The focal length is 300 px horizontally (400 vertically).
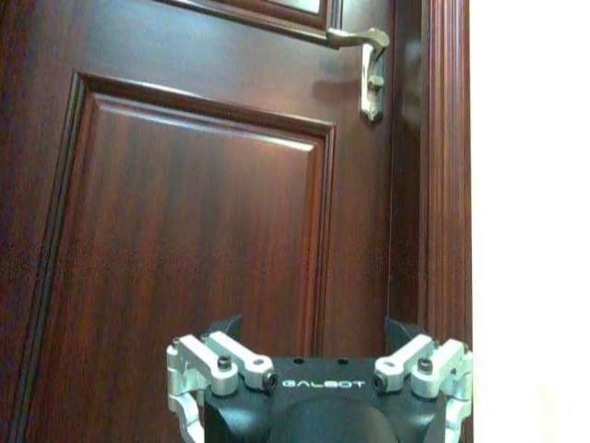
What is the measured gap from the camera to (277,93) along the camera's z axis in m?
0.545

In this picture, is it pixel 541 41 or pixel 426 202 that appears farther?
pixel 541 41

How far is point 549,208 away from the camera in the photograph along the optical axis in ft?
1.668

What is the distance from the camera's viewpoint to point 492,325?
46.2 cm

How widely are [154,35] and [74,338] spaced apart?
1.266 feet

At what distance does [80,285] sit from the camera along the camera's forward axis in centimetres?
44.7

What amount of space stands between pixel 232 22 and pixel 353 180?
309 mm

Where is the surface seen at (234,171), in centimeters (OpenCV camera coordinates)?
(-11.1, -7.1, 51.7)

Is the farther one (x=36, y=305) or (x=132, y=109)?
(x=132, y=109)

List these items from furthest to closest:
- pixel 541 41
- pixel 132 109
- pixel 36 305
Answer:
pixel 541 41 → pixel 132 109 → pixel 36 305

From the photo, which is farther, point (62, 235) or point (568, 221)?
point (568, 221)

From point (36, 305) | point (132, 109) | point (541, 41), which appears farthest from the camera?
point (541, 41)

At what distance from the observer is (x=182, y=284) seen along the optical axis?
0.478 meters

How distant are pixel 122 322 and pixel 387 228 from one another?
45.8 centimetres

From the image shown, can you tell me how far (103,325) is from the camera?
1.467ft

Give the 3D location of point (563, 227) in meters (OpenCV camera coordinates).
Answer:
(0.453, 0.002, 0.508)

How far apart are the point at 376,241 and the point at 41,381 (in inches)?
21.37

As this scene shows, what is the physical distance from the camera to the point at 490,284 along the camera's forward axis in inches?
18.54

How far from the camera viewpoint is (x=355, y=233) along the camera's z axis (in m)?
0.546

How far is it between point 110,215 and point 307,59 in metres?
0.396

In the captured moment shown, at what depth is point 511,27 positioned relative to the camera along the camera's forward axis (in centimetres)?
54.4

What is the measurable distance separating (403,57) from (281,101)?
9.51 inches

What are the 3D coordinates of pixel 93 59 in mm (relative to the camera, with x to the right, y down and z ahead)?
(-338, -205, 490)
